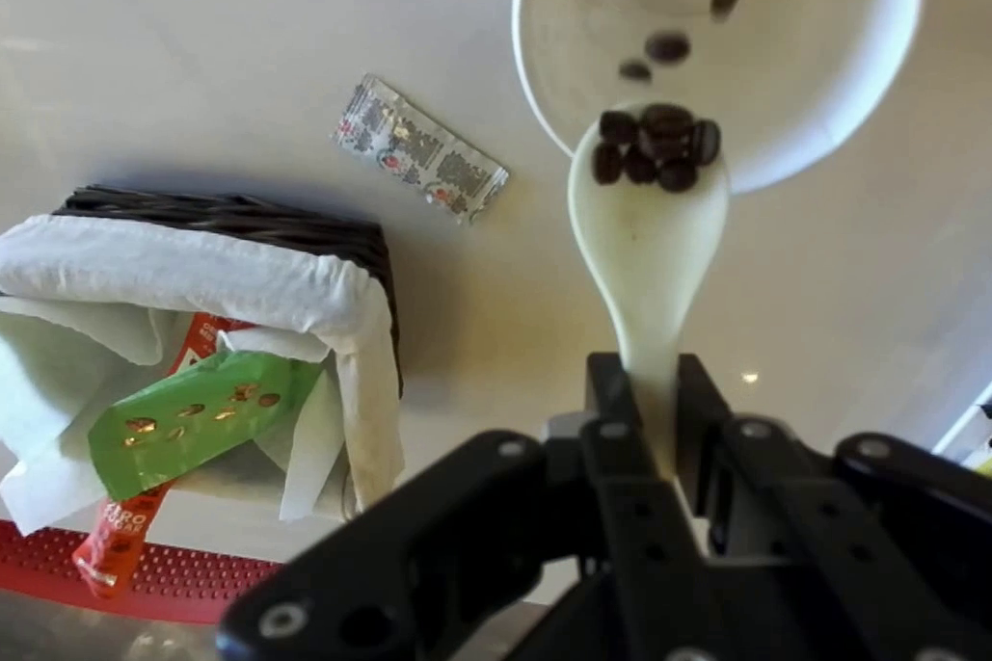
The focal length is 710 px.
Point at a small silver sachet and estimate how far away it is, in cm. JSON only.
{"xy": [421, 149], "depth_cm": 31.4}
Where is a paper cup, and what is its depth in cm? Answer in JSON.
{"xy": [841, 109], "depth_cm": 17.5}
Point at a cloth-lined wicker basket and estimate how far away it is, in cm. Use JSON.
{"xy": [363, 302], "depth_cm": 29.2}
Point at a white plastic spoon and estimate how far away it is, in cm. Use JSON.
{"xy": [648, 244], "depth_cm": 15.6}
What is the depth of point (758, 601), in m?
0.089
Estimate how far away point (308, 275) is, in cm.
28.8
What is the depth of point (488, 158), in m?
0.315
